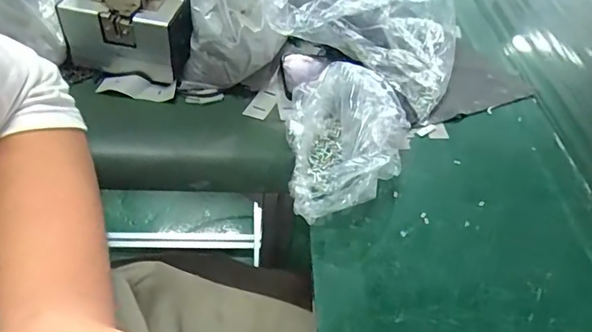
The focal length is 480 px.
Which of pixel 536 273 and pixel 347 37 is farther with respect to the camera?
pixel 347 37

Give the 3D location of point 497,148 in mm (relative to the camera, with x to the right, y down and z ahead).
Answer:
(216, -19, 530)

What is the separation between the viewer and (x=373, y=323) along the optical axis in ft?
1.23

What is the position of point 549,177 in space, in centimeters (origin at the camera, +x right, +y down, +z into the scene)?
(25.8, 1.2, 50.5)

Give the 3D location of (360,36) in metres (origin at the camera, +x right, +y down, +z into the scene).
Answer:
(0.074, -0.152, 0.572)

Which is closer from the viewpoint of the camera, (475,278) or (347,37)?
(475,278)

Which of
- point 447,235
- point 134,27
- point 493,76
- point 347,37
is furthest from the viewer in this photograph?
point 493,76

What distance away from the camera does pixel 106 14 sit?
19.81 inches

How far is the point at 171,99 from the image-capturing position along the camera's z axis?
52.7cm

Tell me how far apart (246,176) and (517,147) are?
294mm

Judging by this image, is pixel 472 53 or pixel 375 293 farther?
pixel 472 53

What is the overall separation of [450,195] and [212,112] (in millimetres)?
260

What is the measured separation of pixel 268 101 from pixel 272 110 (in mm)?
16

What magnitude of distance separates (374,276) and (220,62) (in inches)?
10.75

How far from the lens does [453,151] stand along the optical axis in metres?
0.53

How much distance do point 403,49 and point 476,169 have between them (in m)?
0.19

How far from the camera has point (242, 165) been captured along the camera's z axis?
1.607 feet

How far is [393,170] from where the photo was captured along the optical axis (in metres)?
0.47

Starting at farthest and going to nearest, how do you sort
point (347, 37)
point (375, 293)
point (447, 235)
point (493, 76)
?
point (493, 76) > point (347, 37) > point (447, 235) > point (375, 293)

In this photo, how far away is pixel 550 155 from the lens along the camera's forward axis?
0.53 meters

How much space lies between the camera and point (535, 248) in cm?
44.1

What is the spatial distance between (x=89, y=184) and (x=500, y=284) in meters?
0.34

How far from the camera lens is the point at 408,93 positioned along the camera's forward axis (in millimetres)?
553
